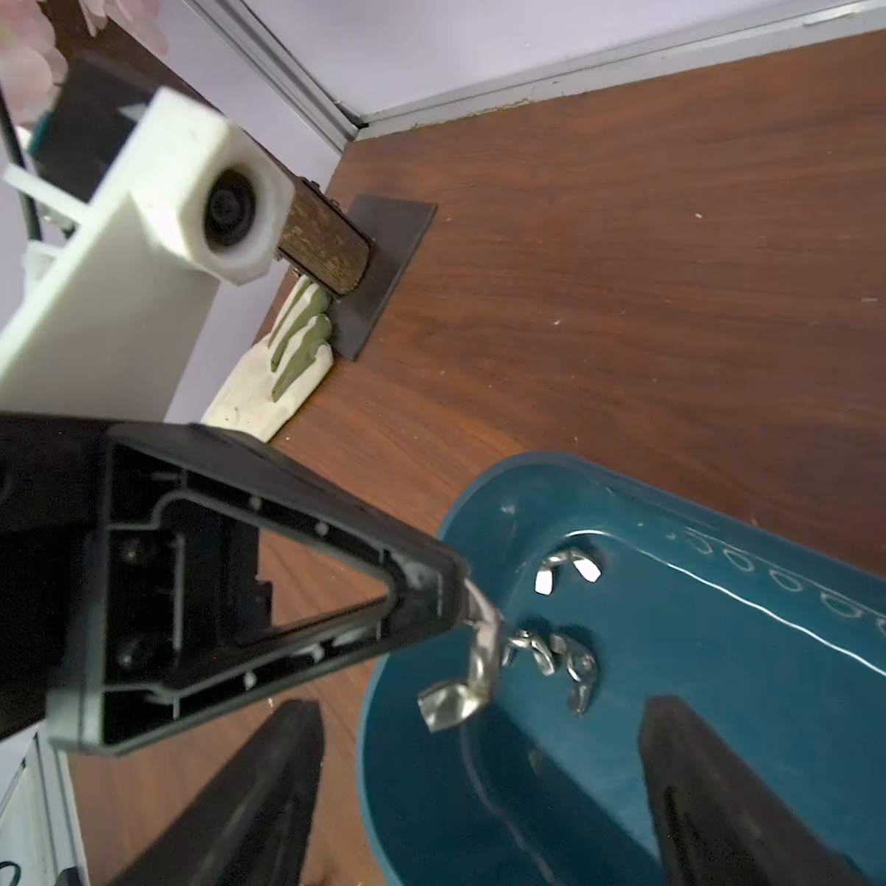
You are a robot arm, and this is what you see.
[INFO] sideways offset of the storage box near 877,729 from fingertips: right: 14 cm
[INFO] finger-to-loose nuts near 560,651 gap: 15 cm
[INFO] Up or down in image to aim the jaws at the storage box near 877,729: down
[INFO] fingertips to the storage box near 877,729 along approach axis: 5 cm
